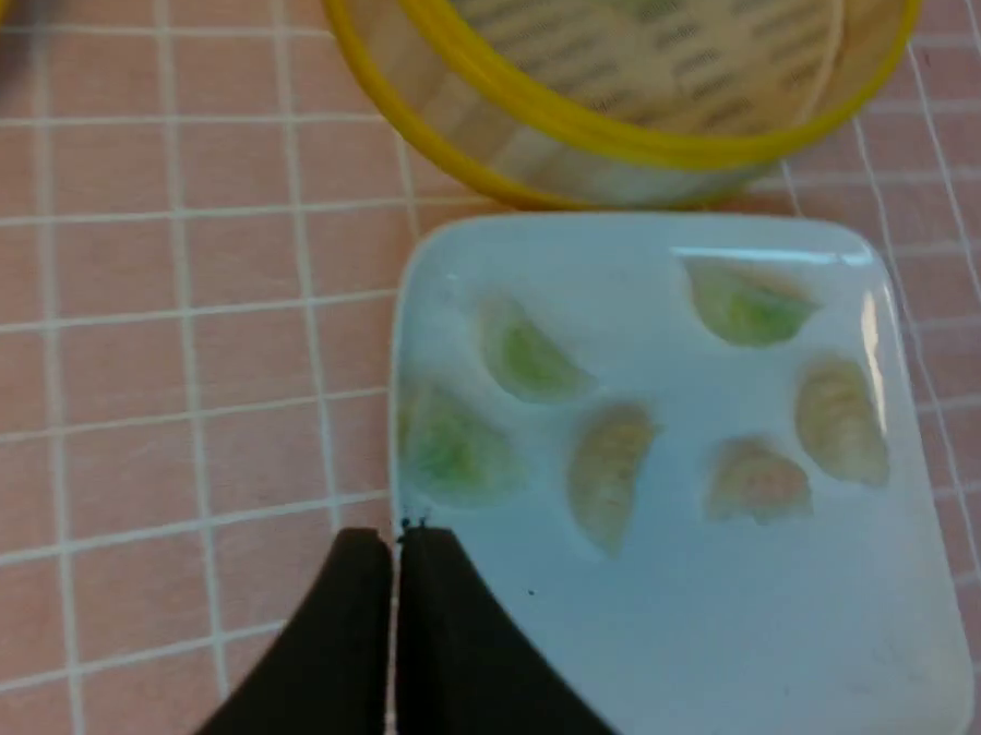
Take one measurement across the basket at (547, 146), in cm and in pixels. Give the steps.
Actual size ≈ 21.9 cm
Opposite edges: (358, 79), (887, 79)
Apparent size = 887 - 358 = 529 px
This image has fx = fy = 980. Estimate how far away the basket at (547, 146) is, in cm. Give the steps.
Depth = focal length × actual size / apparent size = 980 × 21.9 / 529 = 40.6 cm
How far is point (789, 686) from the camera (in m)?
0.398
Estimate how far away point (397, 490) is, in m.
0.356
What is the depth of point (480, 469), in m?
0.363
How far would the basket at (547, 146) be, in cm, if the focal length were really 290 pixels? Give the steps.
Depth = focal length × actual size / apparent size = 290 × 21.9 / 529 = 12.0 cm
